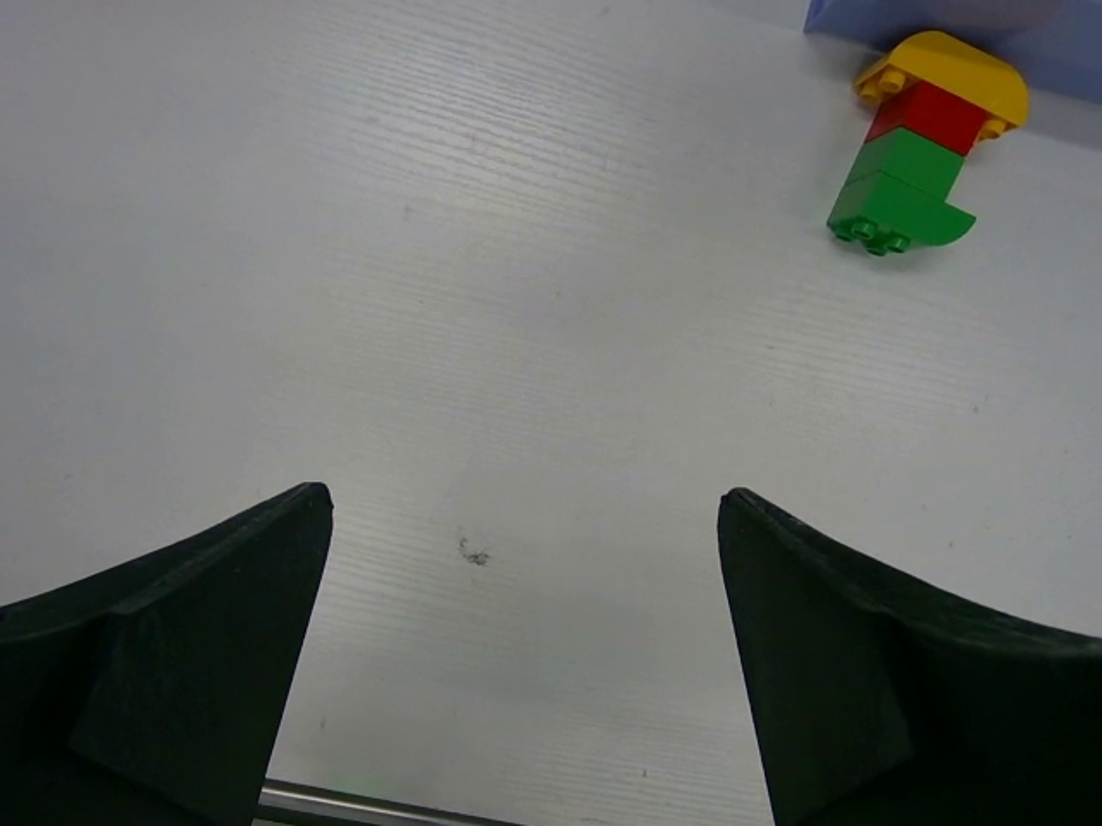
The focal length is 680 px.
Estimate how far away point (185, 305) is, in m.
0.300
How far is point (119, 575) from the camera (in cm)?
9.2
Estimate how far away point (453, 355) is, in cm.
30.7
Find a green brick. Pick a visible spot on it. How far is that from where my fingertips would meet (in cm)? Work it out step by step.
Where the fingertips would meet: pixel (519, 499), depth: about 14.9 cm
Green brick: pixel (901, 154), depth: about 27.1 cm
Forward = object depth - fingertip depth = 27.1 - 14.9 = 12.2 cm
Right of the fingertips: about 15.1 cm
Down from the fingertips: about -12.6 cm
Straight-line distance = sqrt(forward^2 + right^2 + down^2) = sqrt(12.2^2 + 15.1^2 + (-12.6)^2) = 23.1 cm
